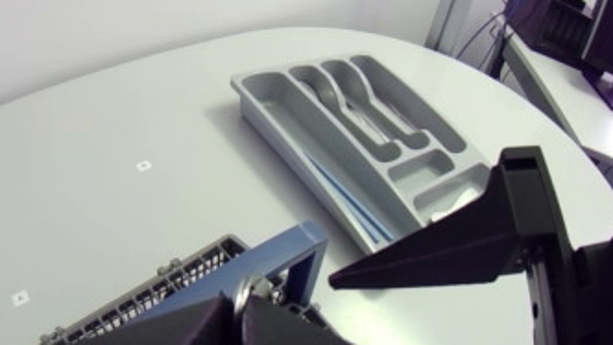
Taking the basket @ (141, 294) as the reference, the point at (331, 4) is farther away by 70.5cm.
The camera is separated from the point at (264, 248) by 20.4cm.
In camera coordinates, the point at (264, 131) has a depth of 56.9cm.
The point at (473, 246) has a depth from the camera of 15.0cm.
Between the point at (58, 279) and the point at (268, 157), the more distant from the lens is the point at (268, 157).
